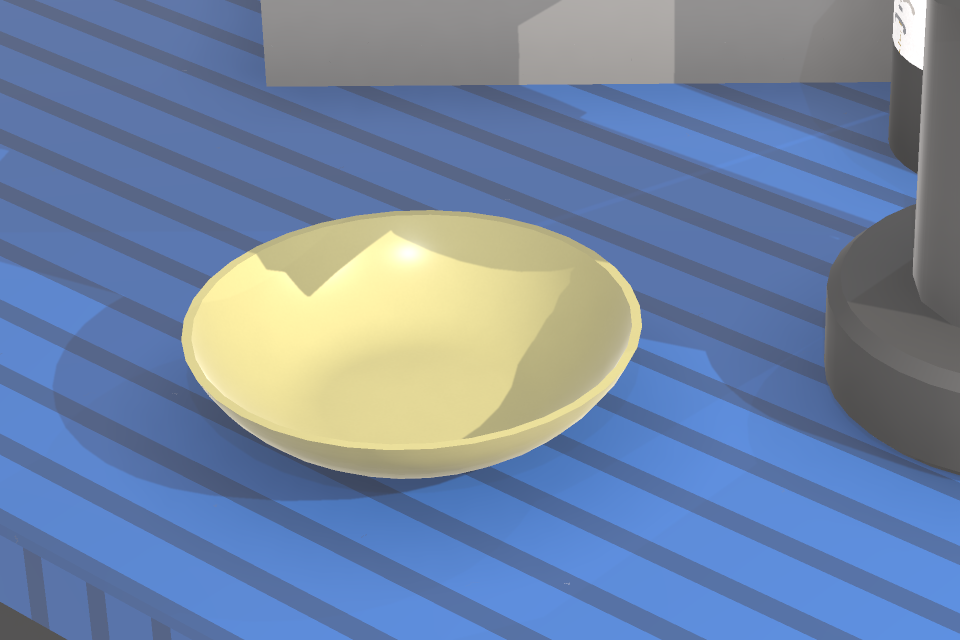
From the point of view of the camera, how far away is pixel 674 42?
1138mm

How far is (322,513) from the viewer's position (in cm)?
91.7

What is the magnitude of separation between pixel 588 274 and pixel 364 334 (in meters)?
0.074

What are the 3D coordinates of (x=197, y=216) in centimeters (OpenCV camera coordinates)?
(-9.6, -3.5, 107.1)

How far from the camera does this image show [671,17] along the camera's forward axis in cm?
113.3

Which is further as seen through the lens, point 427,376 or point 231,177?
point 231,177

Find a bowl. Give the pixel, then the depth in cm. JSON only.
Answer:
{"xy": [412, 340], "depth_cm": 99.1}

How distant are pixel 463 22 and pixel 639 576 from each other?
0.313 metres

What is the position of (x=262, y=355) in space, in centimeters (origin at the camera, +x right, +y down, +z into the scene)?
(-6.7, 1.1, 97.1)

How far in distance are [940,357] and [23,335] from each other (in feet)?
0.969

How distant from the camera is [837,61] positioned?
1.140 m

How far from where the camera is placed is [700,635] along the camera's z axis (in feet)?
2.829

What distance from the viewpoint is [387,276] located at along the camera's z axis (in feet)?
3.282

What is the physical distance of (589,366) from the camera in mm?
955

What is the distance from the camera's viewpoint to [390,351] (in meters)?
0.986

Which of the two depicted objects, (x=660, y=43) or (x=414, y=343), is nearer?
(x=414, y=343)

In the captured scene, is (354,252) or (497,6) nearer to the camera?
(354,252)

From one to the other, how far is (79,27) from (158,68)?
5.0 cm
